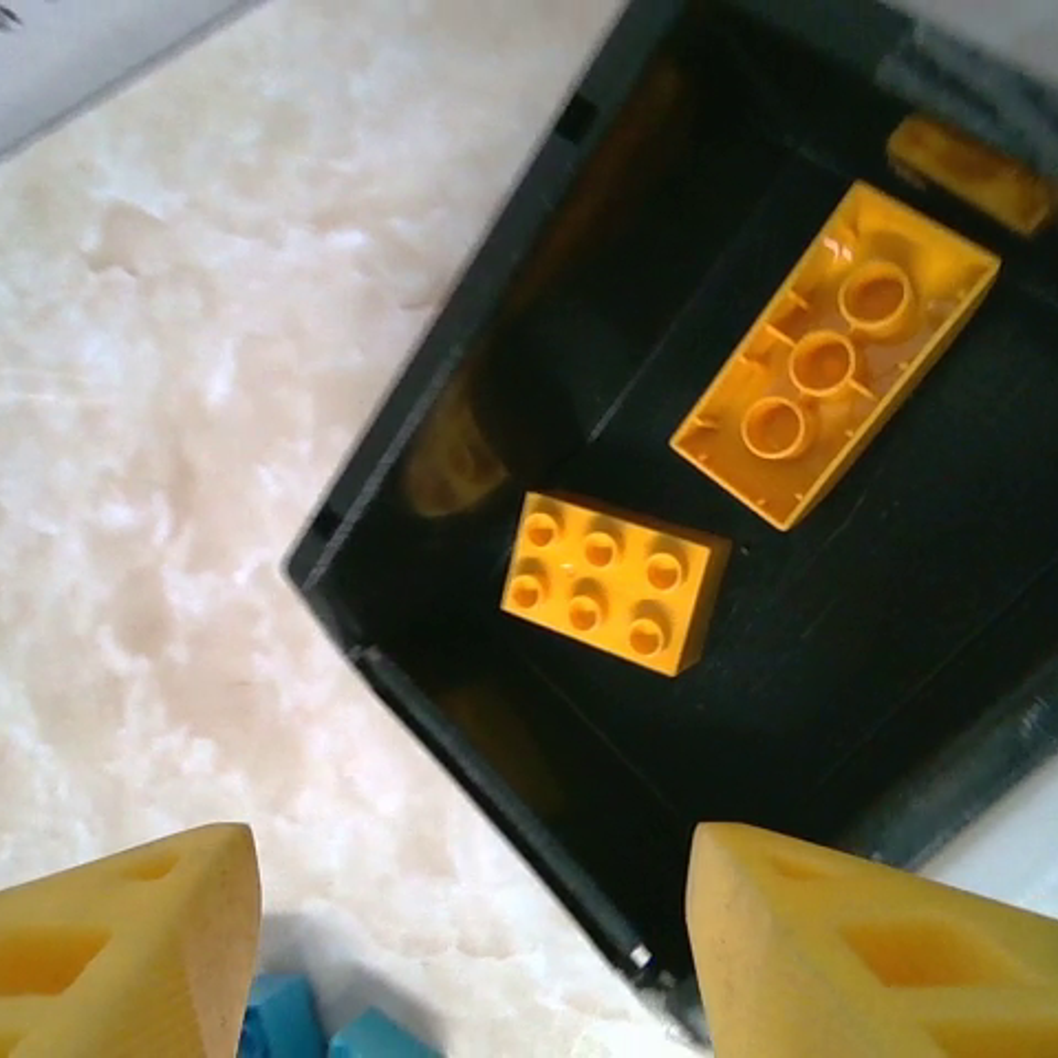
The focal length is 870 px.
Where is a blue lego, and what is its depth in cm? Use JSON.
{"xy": [278, 1023], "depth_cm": 28.4}
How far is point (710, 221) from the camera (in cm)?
19.2
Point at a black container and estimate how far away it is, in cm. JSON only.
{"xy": [911, 644], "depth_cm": 19.2}
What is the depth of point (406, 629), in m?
0.228
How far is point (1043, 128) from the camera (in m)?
0.111
